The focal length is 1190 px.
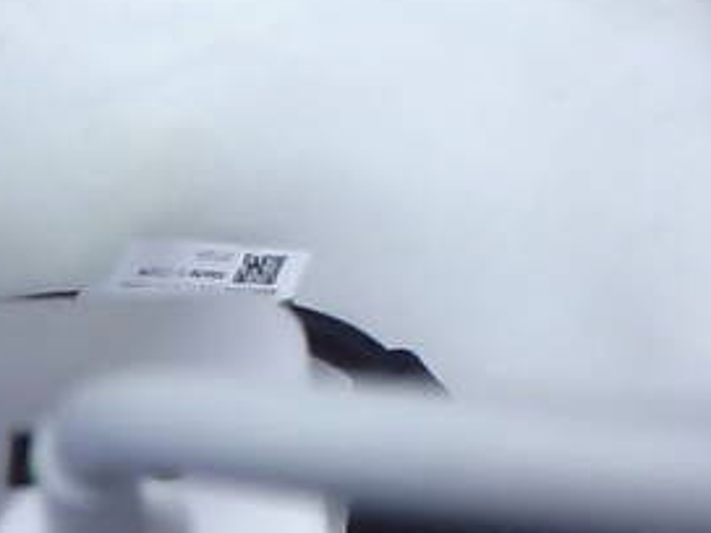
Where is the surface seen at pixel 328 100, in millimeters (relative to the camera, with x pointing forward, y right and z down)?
(233, -5, -33)

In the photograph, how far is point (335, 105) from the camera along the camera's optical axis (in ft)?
0.764

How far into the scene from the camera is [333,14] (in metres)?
0.245

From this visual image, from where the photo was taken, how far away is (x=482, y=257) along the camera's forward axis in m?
0.215

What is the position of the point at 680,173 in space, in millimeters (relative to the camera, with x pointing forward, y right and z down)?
(224, 59, -17)

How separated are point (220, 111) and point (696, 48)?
9.4cm

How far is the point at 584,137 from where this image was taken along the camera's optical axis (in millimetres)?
228

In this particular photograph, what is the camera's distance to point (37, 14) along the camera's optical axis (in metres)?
0.246

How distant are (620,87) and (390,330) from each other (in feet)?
0.229

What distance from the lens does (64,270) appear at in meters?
0.214

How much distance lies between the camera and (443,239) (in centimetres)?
21.7

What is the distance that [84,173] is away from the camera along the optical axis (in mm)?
225

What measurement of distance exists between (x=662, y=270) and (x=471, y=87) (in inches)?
2.00

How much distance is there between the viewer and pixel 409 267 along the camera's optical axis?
0.214 meters

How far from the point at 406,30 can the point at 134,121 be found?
2.33 inches

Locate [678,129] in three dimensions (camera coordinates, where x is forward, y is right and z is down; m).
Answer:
(0.229, 0.060, -0.026)

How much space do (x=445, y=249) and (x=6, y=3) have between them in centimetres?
11.0
